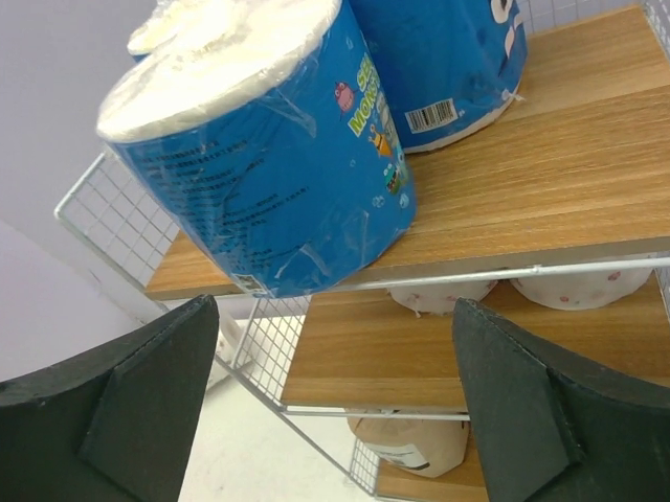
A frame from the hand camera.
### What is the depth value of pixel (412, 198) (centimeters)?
22.0 centimeters or so.

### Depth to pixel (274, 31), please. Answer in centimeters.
About 16.2 centimeters from the camera.

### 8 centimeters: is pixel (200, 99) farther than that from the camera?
yes

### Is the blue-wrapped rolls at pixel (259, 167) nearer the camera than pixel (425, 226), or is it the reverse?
Should be the blue-wrapped rolls at pixel (259, 167).

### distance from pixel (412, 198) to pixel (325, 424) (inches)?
approx 19.6 inches

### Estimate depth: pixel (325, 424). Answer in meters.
About 0.636 meters.

